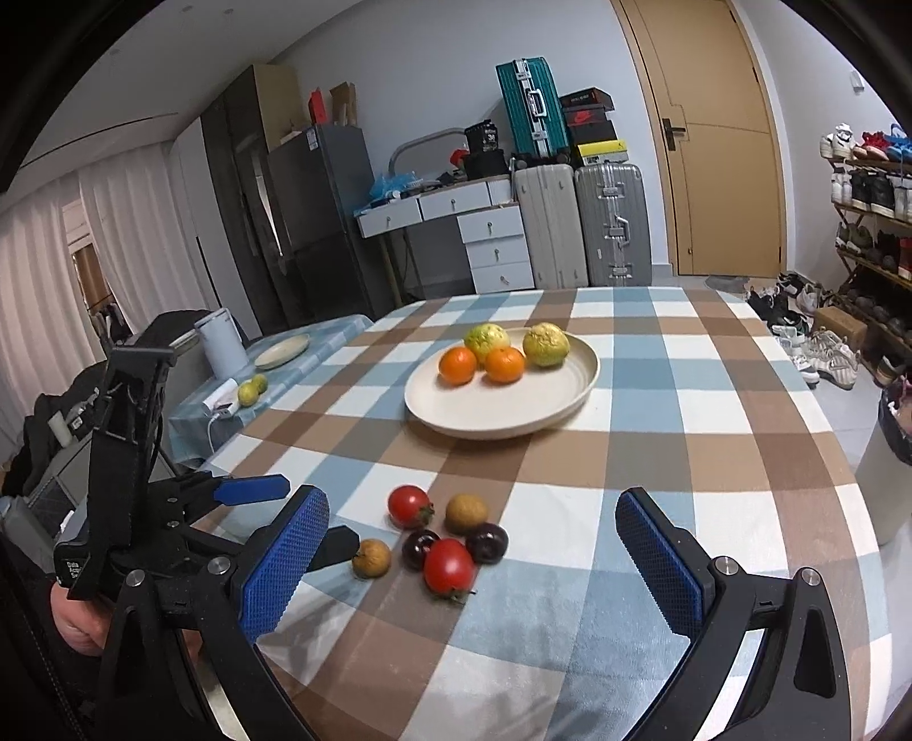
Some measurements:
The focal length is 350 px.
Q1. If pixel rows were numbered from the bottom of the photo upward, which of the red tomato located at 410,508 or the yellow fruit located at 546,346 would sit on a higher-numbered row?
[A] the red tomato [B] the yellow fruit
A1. B

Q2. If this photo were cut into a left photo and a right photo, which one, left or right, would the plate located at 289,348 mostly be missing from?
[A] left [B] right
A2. B

